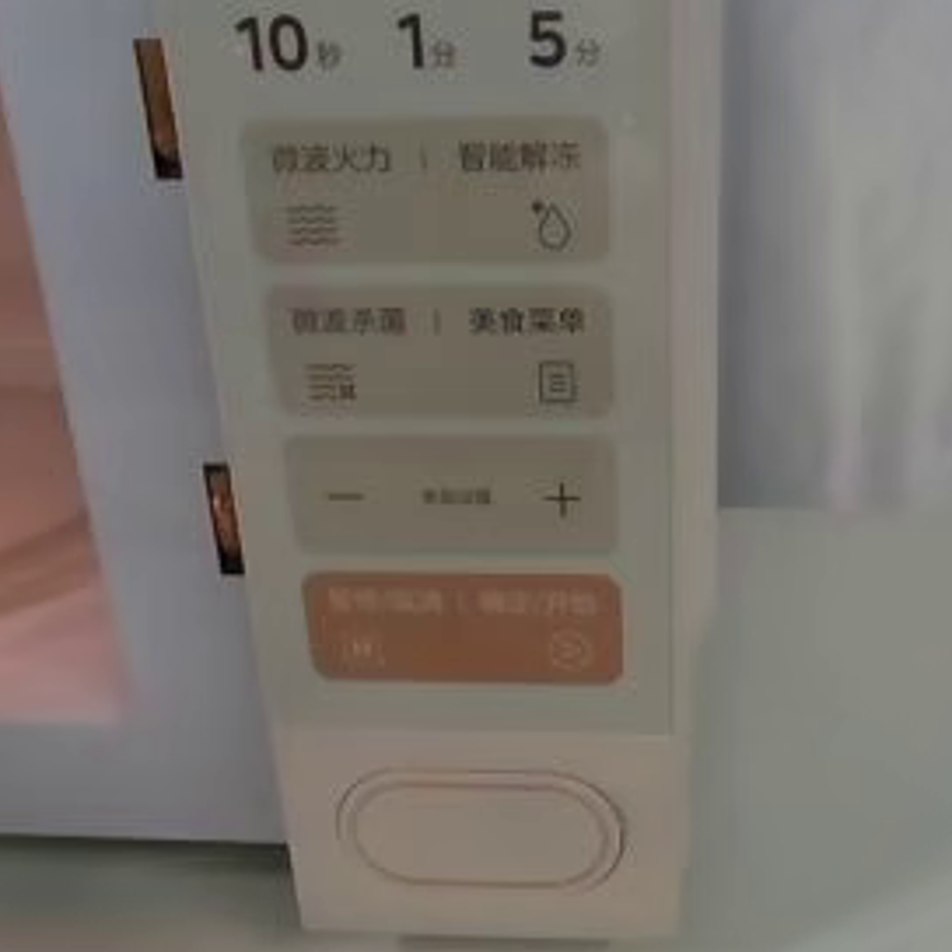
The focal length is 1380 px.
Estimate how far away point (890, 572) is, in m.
0.466
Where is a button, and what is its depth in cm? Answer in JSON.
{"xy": [432, 831], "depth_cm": 27.6}
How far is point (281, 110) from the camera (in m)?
0.215
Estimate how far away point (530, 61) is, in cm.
20.9
